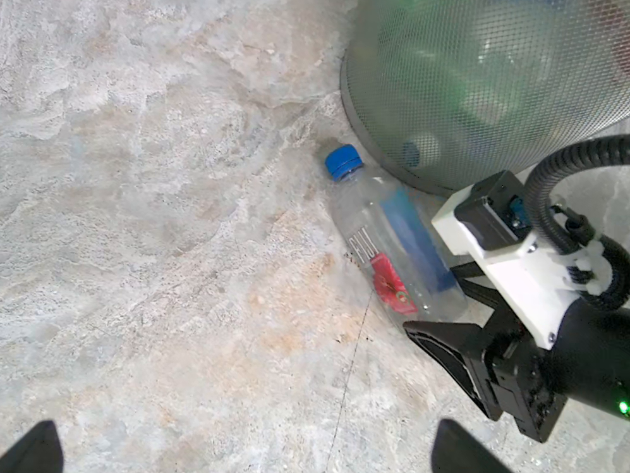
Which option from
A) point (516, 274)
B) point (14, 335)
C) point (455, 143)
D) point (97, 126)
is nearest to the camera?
point (516, 274)

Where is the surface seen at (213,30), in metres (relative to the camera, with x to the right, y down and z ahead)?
(-0.108, -0.203, 0.418)

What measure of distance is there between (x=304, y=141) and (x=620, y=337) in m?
0.27

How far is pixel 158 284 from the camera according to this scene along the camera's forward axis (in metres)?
0.33

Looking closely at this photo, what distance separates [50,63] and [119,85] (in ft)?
0.21

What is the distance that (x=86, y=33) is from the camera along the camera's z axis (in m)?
0.36

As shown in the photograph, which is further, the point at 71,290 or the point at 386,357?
the point at 386,357

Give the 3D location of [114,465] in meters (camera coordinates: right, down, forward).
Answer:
(-0.138, 0.144, 0.285)

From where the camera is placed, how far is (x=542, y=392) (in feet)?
0.93

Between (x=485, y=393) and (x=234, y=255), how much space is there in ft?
0.65

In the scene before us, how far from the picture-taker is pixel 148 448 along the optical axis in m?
0.30

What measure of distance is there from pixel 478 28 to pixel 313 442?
302 mm

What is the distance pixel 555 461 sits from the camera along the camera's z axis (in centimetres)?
41.4

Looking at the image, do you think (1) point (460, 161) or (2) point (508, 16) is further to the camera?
(1) point (460, 161)

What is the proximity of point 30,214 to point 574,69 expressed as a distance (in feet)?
1.29

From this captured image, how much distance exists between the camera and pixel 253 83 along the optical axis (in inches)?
16.43

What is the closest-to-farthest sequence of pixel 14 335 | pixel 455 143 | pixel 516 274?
pixel 516 274 → pixel 14 335 → pixel 455 143

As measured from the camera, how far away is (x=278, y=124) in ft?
1.36

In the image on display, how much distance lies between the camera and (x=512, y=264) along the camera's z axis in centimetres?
25.5

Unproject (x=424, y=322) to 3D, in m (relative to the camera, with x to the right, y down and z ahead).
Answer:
(0.077, 0.057, 0.342)

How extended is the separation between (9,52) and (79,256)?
0.19m

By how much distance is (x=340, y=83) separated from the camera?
0.45 m

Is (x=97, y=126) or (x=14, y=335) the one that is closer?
(x=14, y=335)
